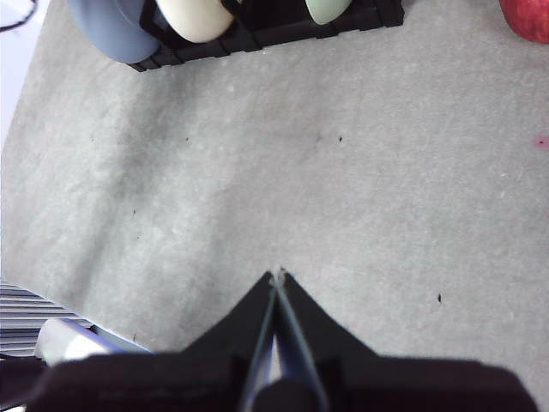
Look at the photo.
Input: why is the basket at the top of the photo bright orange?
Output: it isn't orange, the basket at the top is black.
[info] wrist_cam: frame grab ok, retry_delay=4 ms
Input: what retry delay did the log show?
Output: the log showed a retry delay of 4 ms.
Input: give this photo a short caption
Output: gripper over a speckled grey surface
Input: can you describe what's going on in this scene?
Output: a dark gripper points out over a mostly empty grey surface with a few small dark specks on it. along the top edge there's a black basket holding rounded things in blue, cream and pale green, and part of something round and red shows in the top right corner. at the lower left, past the edge of the surface, there's a blurry white and blue object and some striped material.
Input: Tell me the end-effector-frame translation to the apple at (527, 17). Tell me briefly.
Output: 16.6 cm right, 9.6 cm up and 18.4 cm forward, gripper frame.
